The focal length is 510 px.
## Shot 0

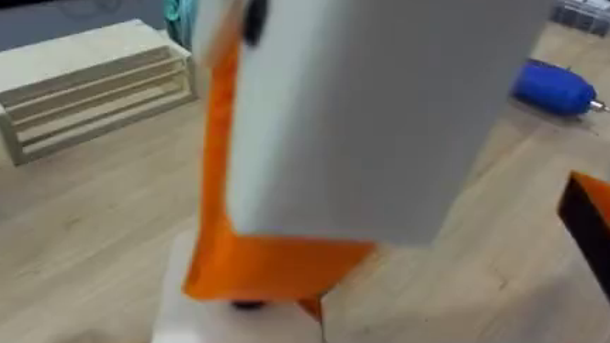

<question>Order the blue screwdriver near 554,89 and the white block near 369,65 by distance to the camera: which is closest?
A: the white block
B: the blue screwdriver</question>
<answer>A</answer>
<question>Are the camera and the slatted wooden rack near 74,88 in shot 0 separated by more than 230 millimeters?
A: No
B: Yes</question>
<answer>B</answer>
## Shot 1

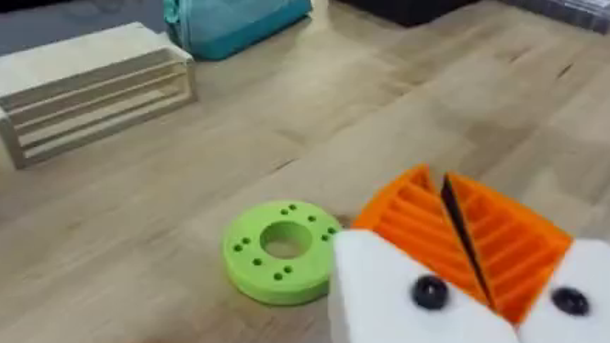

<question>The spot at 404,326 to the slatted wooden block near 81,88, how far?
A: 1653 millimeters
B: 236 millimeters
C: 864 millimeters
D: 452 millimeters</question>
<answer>D</answer>
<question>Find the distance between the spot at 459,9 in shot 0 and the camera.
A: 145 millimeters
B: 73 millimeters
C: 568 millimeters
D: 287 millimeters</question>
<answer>B</answer>
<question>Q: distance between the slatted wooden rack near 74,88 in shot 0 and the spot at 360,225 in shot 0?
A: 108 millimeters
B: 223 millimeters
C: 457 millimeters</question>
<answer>C</answer>
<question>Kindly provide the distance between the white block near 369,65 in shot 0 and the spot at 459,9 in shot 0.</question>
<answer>15 millimeters.</answer>
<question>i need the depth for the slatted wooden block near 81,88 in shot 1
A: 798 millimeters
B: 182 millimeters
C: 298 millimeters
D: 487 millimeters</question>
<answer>D</answer>
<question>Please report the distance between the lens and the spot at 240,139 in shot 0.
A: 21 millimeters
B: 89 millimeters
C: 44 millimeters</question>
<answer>B</answer>
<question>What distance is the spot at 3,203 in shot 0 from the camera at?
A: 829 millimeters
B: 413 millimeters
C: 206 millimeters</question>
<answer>B</answer>
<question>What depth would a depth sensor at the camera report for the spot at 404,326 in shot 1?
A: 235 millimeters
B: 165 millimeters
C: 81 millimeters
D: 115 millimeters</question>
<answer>D</answer>
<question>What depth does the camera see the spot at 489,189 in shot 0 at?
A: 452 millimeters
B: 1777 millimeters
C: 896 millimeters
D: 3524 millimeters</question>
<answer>A</answer>
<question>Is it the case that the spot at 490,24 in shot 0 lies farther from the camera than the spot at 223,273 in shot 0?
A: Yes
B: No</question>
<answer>B</answer>
